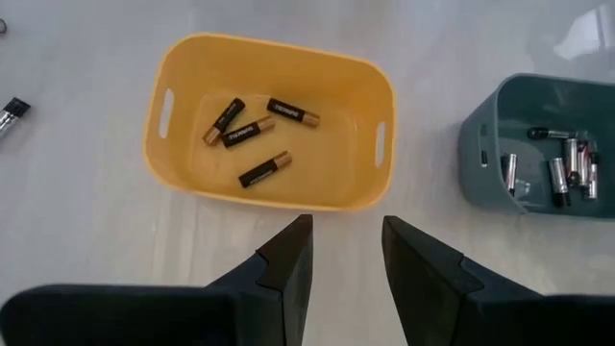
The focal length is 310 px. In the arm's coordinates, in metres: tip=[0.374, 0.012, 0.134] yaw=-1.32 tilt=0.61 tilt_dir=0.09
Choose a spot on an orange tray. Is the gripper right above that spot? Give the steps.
Orange tray: at (274, 67)
Spot straight below the gripper: (304, 244)
Gap right in the picture ≈ -0.026 m
Gap up in the picture ≈ 0.123 m
Picture right, in the arm's axes = (cos(yaw), sin(yaw)) = (cos(-1.32), sin(-1.32)) = (0.248, -0.969)
Picture up, in the arm's axes = (-sin(yaw), cos(yaw)) = (0.969, 0.248)
Move = gap right * picture right + gap up * picture up = -0.026 * (0.248, -0.969) + 0.123 * (0.969, 0.248) = (0.113, 0.056) m
Goal = tip + move = (0.374, 0.012) + (0.113, 0.056) = (0.487, 0.068) m
Length of the move = sqrt(0.113^2 + 0.056^2) = 0.126 m
Lined up (within 0.02 m)? 0.126 >= 0.02, so no
